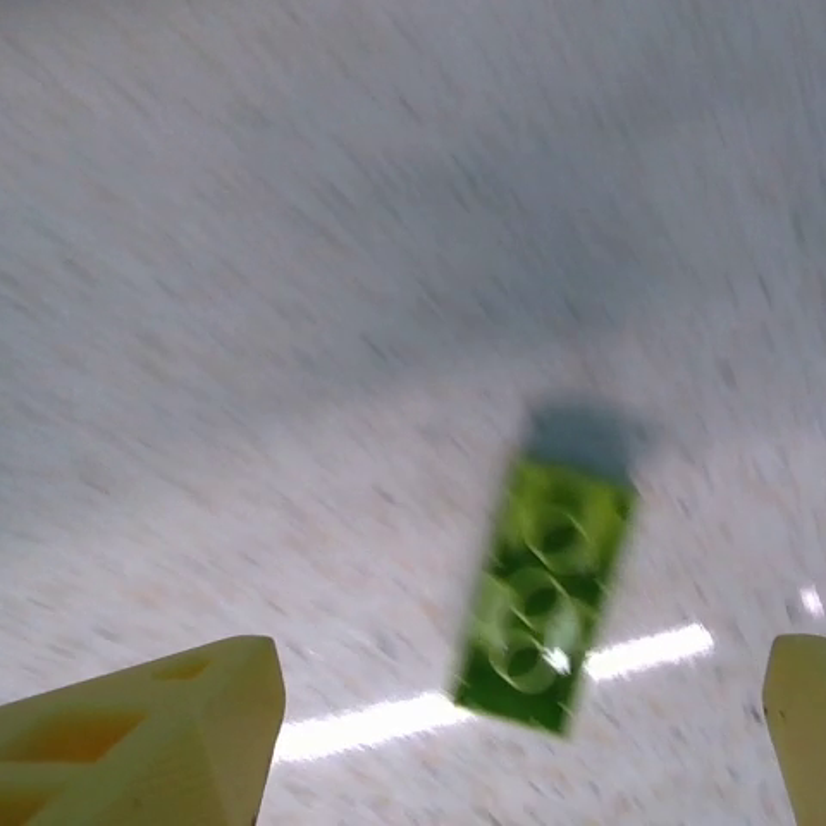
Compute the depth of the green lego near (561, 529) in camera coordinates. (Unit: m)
0.161 m
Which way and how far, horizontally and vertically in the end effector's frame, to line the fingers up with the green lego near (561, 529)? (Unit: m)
0.010 m right, 0.023 m down
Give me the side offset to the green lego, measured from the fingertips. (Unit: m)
0.010 m right
